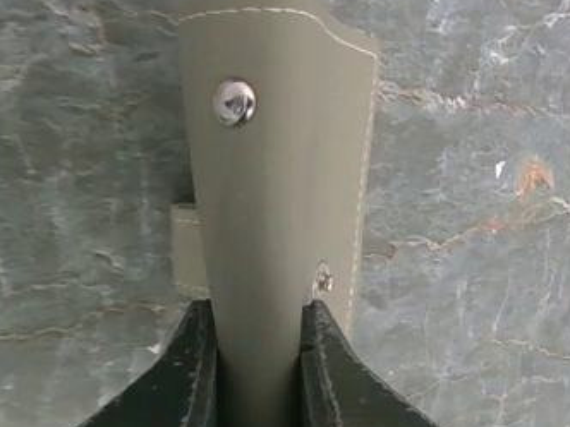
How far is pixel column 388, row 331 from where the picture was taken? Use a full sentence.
The z-distance from the camera to pixel column 388, row 331 is 24.2 cm.
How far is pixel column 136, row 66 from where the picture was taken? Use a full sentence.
The z-distance from the camera to pixel column 136, row 66 is 16.8 cm.
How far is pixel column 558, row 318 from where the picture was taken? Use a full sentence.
The z-distance from the camera to pixel column 558, row 318 is 30.1 cm.
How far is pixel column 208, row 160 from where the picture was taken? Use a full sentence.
The z-distance from the camera to pixel column 208, row 160 is 10.9 cm.
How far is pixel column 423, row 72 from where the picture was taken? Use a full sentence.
The z-distance from the camera to pixel column 423, row 72 is 22.1 cm.
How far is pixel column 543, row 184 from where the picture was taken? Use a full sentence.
The z-distance from the camera to pixel column 543, row 184 is 27.1 cm.
